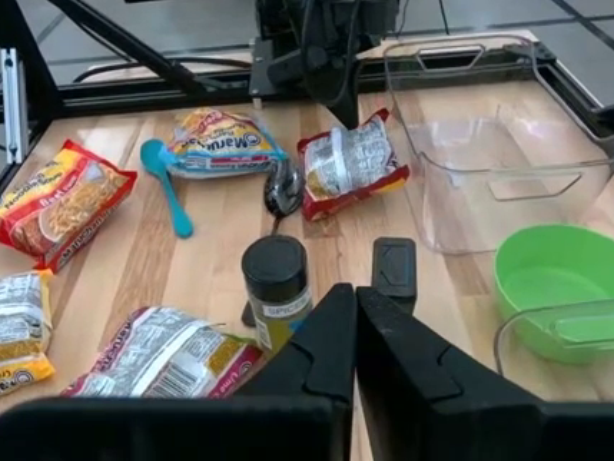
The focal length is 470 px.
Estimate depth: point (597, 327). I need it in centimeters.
~33.2 cm
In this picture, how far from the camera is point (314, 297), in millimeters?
~417 mm
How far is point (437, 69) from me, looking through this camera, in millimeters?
~681 mm
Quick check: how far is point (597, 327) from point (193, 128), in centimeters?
~44.4 cm
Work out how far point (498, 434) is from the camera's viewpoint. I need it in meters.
~0.041 m
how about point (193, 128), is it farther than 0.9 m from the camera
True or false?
False
